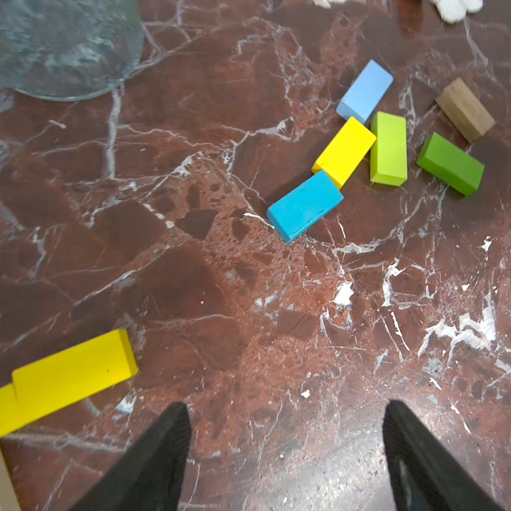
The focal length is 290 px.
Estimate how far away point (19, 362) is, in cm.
18.4
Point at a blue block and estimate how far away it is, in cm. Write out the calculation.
Pixel: (315, 197)
Edges: (275, 227), (335, 184)
Apparent size = sqrt((335 - 275)**2 + (227 - 184)**2) = 74 px
True size ~ 6.3 cm
Distance from the camera = focal length * true size / apparent size = 290 * 6.3 / 74 = 24.7 cm
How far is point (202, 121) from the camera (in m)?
0.247
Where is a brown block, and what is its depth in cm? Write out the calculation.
Pixel: (457, 100)
Edges: (446, 87), (484, 134)
Apparent size = sqrt((484 - 446)**2 + (134 - 87)**2) = 60 px
True size ~ 5.9 cm
Distance from the camera = focal length * true size / apparent size = 290 * 5.9 / 60 = 28.5 cm
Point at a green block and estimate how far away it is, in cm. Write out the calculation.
Pixel: (443, 158)
Edges: (423, 146), (479, 183)
Apparent size = sqrt((479 - 423)**2 + (183 - 146)**2) = 67 px
True size ~ 6.4 cm
Distance from the camera = focal length * true size / apparent size = 290 * 6.4 / 67 = 27.7 cm
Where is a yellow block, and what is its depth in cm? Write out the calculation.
Pixel: (354, 139)
Edges: (330, 142), (358, 163)
Apparent size = sqrt((358 - 330)**2 + (163 - 142)**2) = 35 px
True size ~ 3.0 cm
Distance from the camera = focal length * true size / apparent size = 290 * 3.0 / 35 = 24.9 cm
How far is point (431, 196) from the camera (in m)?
0.279
